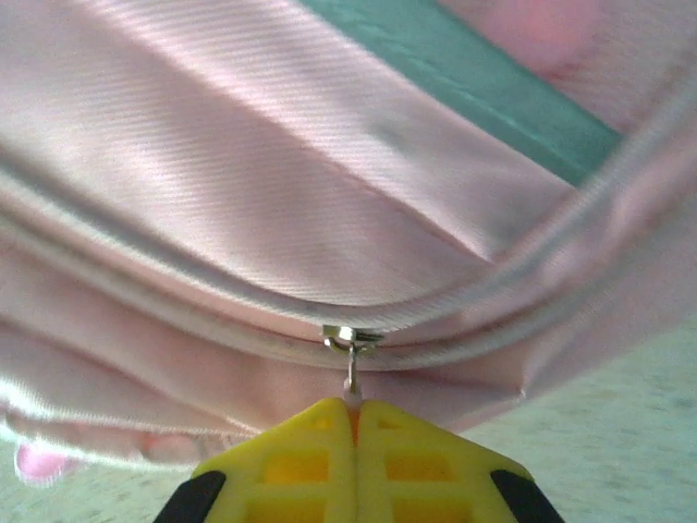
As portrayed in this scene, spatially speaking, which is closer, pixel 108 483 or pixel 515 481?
pixel 515 481

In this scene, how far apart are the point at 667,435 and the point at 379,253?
0.14 m

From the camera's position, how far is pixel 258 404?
4.53 inches

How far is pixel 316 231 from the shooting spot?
9.1cm

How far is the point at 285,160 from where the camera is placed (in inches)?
3.45

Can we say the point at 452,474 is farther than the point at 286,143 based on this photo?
No

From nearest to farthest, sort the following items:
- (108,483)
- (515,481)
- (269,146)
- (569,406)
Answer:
1. (515,481)
2. (269,146)
3. (569,406)
4. (108,483)

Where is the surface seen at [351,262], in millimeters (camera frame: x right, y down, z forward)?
(0, -1, 92)

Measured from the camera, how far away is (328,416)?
0.08m

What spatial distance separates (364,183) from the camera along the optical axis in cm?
9.0

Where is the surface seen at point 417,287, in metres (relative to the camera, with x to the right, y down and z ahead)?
(0.015, 0.005, 0.094)

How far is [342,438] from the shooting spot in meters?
0.07

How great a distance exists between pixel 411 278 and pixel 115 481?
0.550 ft

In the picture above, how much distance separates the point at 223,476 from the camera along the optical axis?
0.06 m

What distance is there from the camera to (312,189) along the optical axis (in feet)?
0.29

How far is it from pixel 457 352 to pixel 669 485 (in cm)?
11.4

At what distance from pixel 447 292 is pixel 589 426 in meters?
0.10
